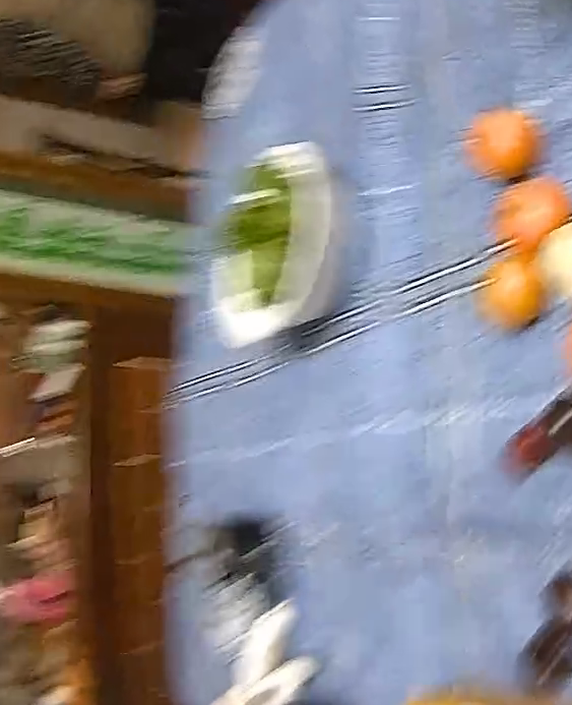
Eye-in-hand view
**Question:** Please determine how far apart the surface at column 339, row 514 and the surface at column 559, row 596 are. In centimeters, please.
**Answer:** 20.8

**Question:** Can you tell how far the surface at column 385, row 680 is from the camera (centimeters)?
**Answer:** 36.3

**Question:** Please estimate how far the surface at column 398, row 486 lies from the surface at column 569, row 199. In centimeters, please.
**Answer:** 19.4

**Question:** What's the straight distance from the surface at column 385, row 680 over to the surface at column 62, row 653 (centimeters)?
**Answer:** 110.5

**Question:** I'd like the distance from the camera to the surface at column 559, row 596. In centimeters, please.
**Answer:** 23.1

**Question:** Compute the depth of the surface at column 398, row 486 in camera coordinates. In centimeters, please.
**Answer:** 36.4

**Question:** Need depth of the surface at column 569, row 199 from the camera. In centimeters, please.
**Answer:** 25.8

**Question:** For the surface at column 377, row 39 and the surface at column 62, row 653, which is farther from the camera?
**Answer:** surface at column 62, row 653

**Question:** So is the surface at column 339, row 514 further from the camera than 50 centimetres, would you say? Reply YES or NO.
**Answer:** NO

